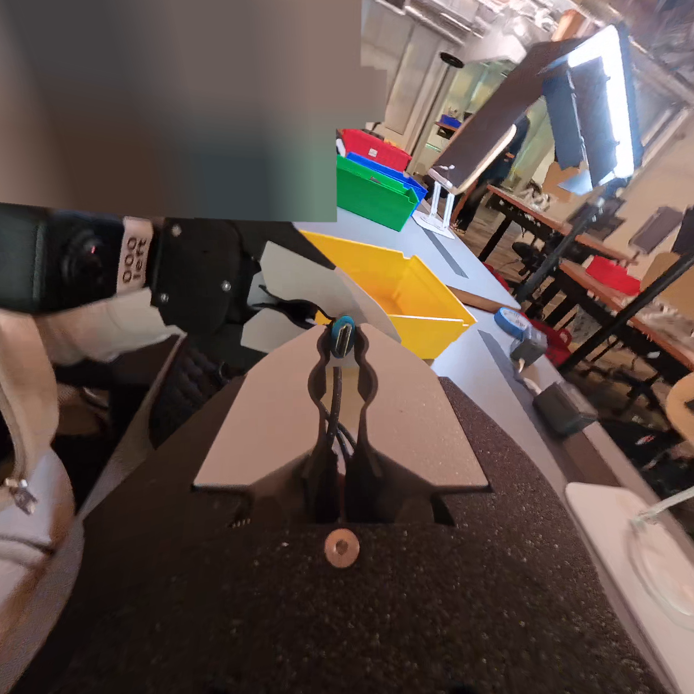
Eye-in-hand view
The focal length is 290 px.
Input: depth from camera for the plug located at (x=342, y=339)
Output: Estimated at 0.132 meters.
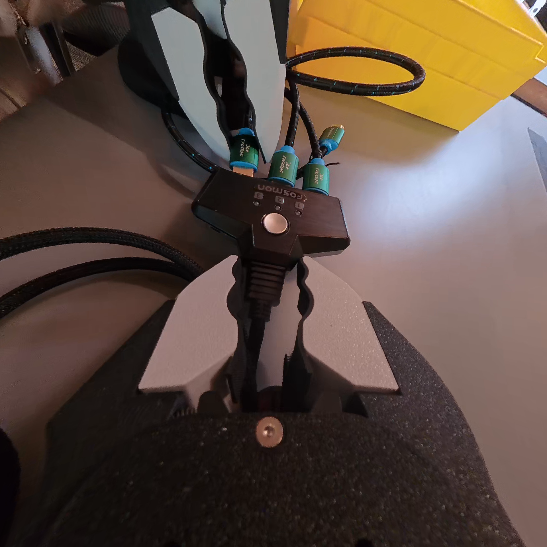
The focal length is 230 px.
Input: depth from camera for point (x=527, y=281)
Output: Estimated at 0.252 meters.
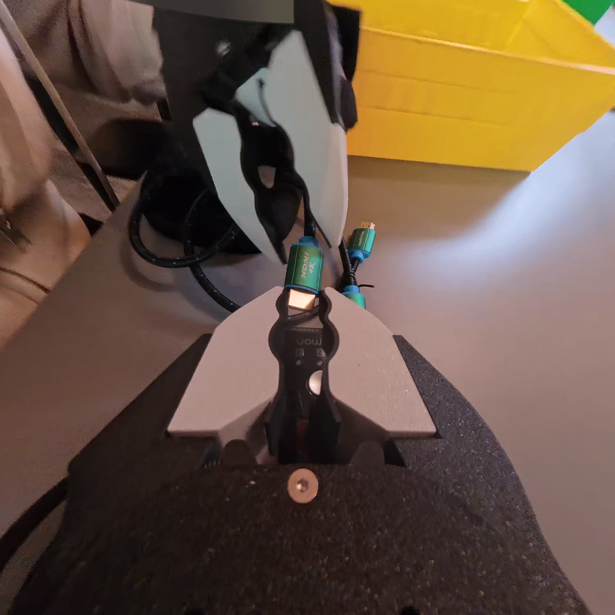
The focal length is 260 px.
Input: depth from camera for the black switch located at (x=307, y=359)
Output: Estimated at 0.157 meters.
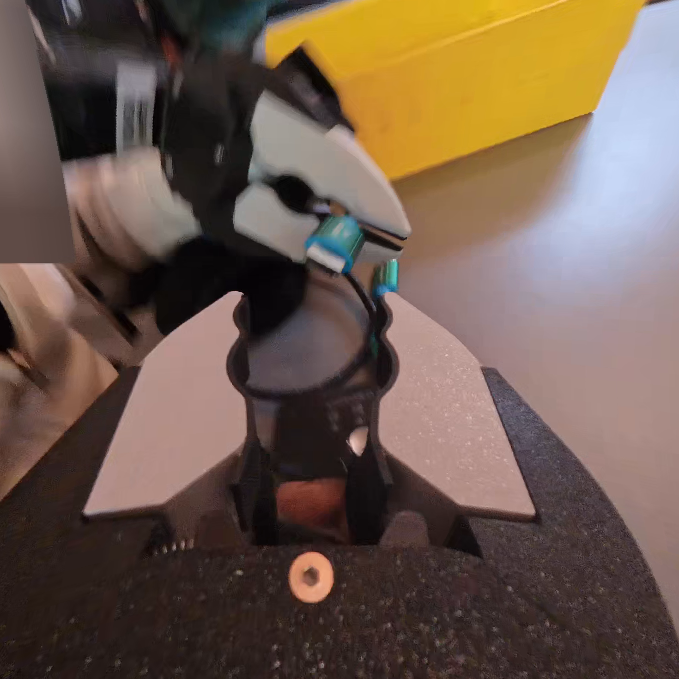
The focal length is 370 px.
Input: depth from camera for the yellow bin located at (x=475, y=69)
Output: Estimated at 0.286 meters.
